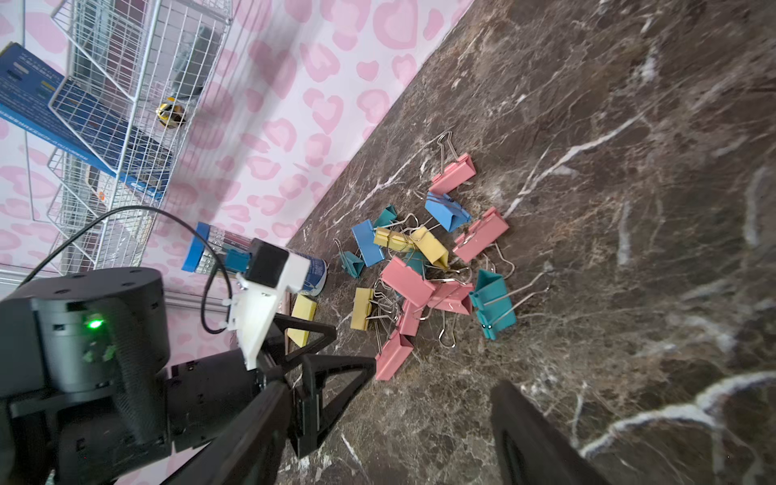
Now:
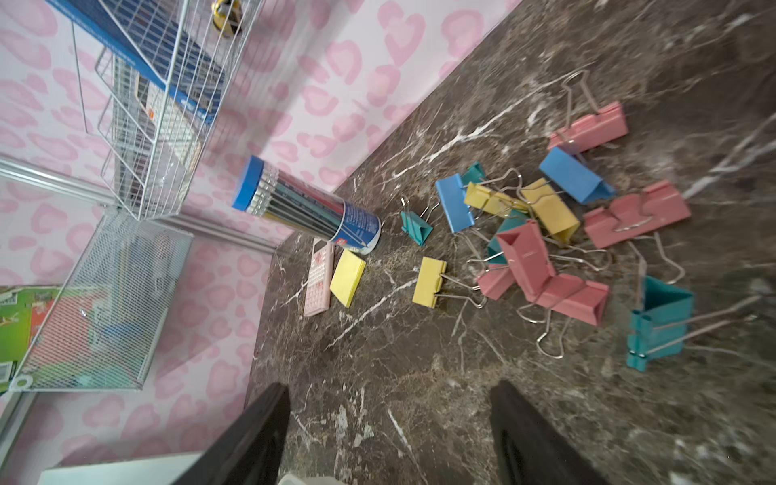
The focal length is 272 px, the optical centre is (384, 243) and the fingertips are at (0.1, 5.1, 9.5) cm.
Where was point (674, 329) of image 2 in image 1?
[501, 303]
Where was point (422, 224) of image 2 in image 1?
[357, 260]
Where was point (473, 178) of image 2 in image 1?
[384, 220]
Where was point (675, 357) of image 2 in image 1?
[514, 326]
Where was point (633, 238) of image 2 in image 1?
[484, 248]
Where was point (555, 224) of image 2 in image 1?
[433, 254]
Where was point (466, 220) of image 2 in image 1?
[378, 256]
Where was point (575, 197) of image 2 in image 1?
[445, 228]
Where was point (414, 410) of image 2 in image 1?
[361, 426]
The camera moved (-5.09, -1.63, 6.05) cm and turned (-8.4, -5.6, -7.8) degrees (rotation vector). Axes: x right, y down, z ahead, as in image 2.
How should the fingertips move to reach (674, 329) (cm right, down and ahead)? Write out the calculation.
Same point in image 1: (501, 303)
Lens distortion: small
Corrected for the turn = (501, 303) rotated by (8.4, 5.6, 7.8) degrees = (523, 281)
Shift in x = 523 - 674 = -151 px
Pixels from centre = 523 - 384 = 139 px
Depth = (focal length * move right - pixels from centre * move ahead) / shift = (272 * (-5.09) - 139 * 6.05) / (-151) = (-1384.48 - 840.95) / (-151) = -2225.43 / (-151) = 14.7 cm
Right of the camera ≈ 15.7 cm
Down from the camera ≈ 4.3 cm
Offset = (right, down, depth) - fingertips = (15.7, 4.3, 14.7) - (0.1, 5.1, 9.5) = (15.6, -0.8, 5.2) cm
Between the fingers? no
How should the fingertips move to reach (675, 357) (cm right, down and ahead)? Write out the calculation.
Same point in image 1: (514, 326)
Lens distortion: small
Corrected for the turn = (514, 326) rotated by (8.4, 5.6, 7.8) degrees = (532, 306)
Shift in x = 532 - 675 = -143 px
Pixels from centre = 532 - 384 = 148 px
Depth = (focal length * move right - pixels from centre * move ahead) / shift = (272 * (-5.09) - 148 * 6.05) / (-143) = (-1384.48 - 895.4) / (-143) = -2279.88 / (-143) = 15.9 cm
Right of the camera ≈ 17.1 cm
Down from the camera ≈ 6.2 cm
Offset = (right, down, depth) - fingertips = (17.1, 6.2, 15.9) - (0.1, 5.1, 9.5) = (17.0, 1.1, 6.4) cm
Between the fingers? no
